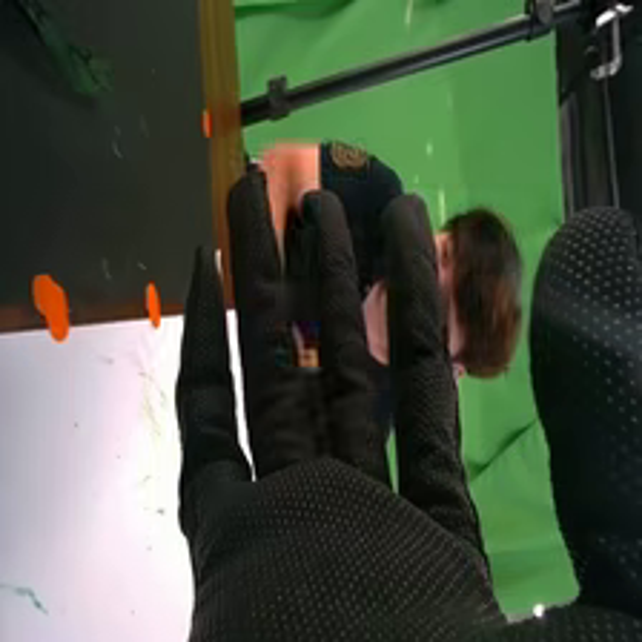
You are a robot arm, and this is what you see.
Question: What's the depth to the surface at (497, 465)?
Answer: ~1.30 metres

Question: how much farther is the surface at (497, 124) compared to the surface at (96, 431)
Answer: ~1.15 metres

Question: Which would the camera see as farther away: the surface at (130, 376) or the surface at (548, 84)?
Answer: The surface at (548, 84)

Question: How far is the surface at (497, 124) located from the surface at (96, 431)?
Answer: ~1.52 metres

